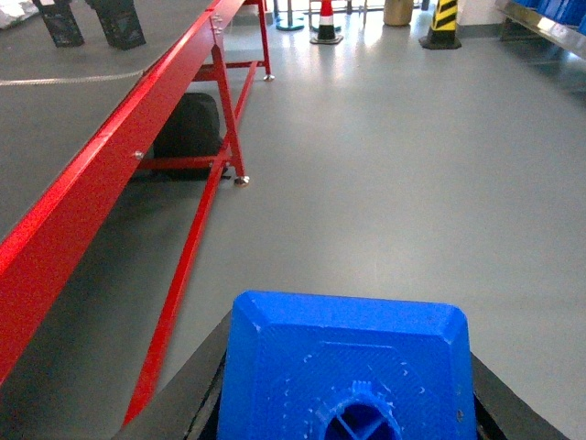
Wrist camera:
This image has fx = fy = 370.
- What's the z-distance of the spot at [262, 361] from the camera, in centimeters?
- It's 6.1 cm away.
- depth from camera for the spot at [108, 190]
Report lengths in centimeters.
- It's about 65.1 cm away.
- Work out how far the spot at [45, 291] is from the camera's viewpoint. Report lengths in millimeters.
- About 482 mm.
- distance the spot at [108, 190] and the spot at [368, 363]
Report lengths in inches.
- I get 27.3 in.
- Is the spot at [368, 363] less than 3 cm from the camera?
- no
